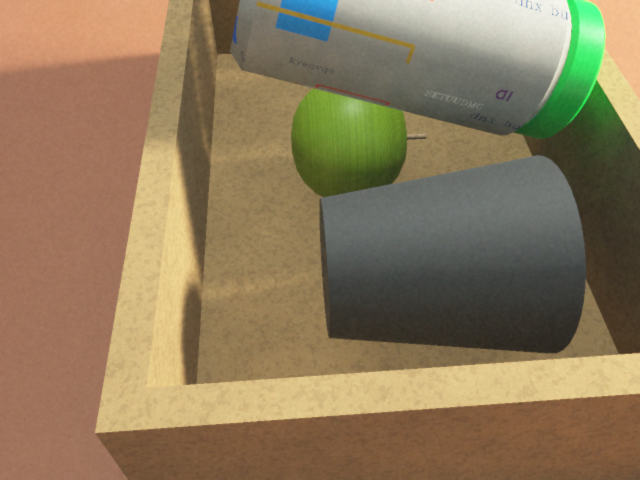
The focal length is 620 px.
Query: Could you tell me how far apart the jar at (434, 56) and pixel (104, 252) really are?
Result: 18.0cm
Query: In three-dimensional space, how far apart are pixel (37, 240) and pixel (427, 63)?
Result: 20.6cm
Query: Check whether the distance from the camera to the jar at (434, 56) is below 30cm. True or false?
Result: true
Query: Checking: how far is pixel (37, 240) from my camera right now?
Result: 30.6cm
